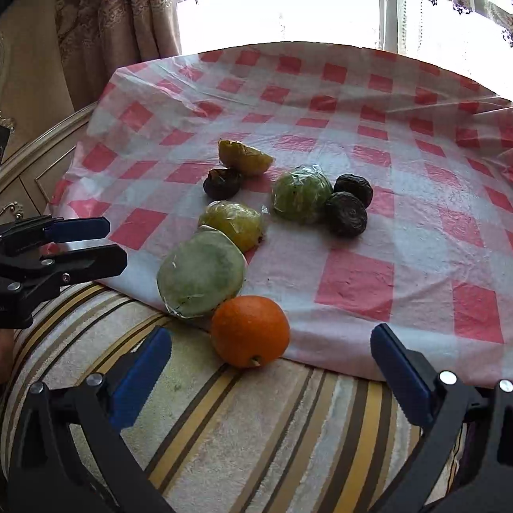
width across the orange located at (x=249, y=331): 1.7 inches
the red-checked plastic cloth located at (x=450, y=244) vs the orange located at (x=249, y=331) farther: the red-checked plastic cloth
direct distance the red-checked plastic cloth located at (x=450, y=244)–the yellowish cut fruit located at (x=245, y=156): 8.9 inches
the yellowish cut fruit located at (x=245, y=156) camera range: 9.2 inches
